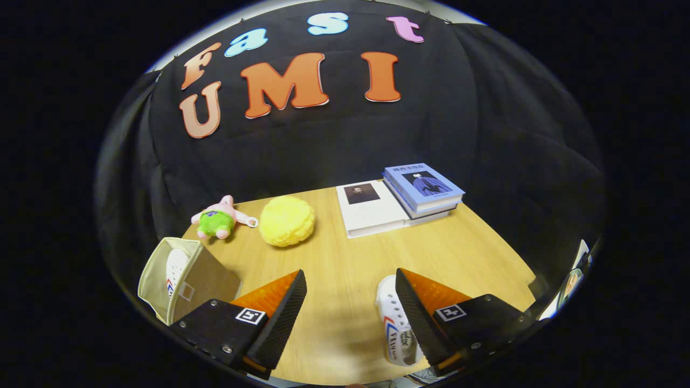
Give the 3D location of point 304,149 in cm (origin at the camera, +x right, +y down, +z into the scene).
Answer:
(-18.5, -24.3, 68.6)

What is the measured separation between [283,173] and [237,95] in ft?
1.571

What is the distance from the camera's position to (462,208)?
0.508 metres

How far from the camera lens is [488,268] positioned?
286 mm

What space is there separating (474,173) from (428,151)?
0.336 metres

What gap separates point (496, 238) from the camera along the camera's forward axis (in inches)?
14.06

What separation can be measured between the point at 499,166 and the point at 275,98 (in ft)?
3.587

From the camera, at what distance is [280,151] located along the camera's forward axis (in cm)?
67.4

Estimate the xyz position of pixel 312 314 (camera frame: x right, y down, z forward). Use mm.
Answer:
(-71, 248, 264)

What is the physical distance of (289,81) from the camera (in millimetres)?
514

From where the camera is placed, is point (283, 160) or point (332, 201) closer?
point (332, 201)

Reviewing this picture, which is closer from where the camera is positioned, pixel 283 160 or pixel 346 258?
pixel 346 258

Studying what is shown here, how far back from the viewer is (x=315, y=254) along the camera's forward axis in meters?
0.414

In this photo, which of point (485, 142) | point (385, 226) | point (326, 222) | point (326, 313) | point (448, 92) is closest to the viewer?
point (326, 313)

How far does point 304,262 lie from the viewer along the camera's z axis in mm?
391

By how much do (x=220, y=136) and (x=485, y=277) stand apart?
3.526 feet

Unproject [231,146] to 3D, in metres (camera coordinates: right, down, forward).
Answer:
(-0.525, -0.276, 0.624)

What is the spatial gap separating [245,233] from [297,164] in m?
0.388

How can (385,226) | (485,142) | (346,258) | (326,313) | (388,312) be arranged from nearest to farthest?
(388,312), (326,313), (346,258), (385,226), (485,142)

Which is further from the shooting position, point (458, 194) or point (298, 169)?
point (298, 169)

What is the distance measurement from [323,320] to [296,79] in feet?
2.819

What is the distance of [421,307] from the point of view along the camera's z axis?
7.8cm

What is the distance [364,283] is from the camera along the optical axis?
327 millimetres
